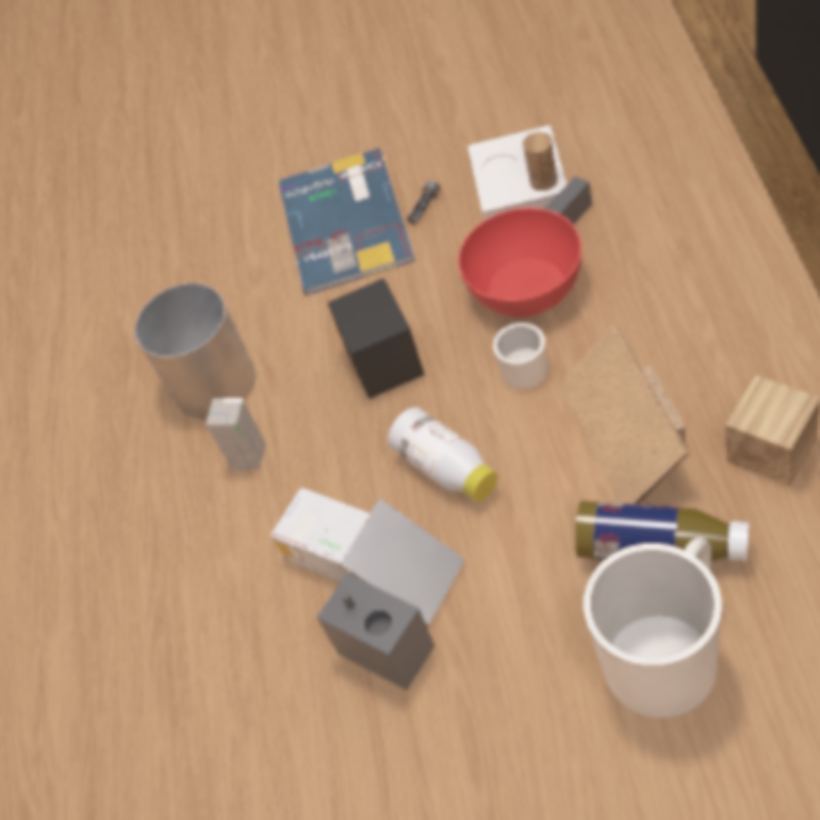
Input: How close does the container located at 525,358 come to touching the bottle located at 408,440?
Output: ~3 in
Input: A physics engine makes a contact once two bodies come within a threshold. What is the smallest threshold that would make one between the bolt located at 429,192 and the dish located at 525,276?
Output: ~4 in
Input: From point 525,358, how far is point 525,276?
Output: ~4 in
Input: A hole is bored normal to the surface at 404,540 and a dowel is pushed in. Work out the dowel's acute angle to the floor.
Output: ~52°
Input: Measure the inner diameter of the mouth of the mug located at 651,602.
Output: ~3 in
